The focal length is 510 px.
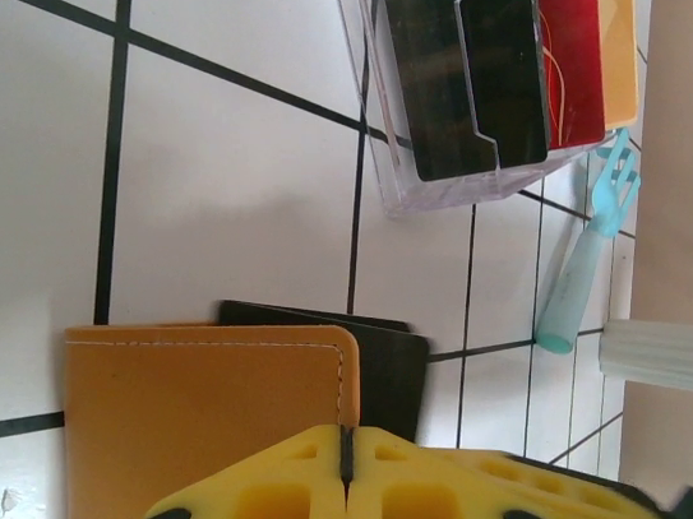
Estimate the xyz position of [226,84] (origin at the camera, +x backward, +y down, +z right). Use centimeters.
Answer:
(-15.7, -5.4, -3.7)

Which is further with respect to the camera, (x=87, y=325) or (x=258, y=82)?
(x=258, y=82)

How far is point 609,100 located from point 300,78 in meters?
0.143

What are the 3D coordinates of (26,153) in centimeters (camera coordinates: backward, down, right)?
(-11.6, -2.5, -7.4)

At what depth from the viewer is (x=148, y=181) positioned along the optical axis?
13.9cm

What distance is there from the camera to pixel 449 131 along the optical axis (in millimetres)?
208

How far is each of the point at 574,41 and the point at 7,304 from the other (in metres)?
0.224

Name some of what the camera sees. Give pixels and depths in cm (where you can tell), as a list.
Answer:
- clear plastic box (444, 190)
- black card (383, 366): 11.8 cm
- blue fork (578, 268): 37.5 cm

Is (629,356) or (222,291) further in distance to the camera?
(629,356)

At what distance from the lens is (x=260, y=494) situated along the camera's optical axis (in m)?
0.071

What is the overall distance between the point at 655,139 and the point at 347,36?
0.578 m

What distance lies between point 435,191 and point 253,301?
101mm

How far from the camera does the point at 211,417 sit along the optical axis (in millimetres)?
106

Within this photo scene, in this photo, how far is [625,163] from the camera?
0.418 metres

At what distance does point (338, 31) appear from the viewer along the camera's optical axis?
0.194 metres

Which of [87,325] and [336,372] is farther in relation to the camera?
[87,325]

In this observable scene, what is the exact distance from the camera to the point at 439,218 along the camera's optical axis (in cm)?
25.4

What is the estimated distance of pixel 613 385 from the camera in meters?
0.534
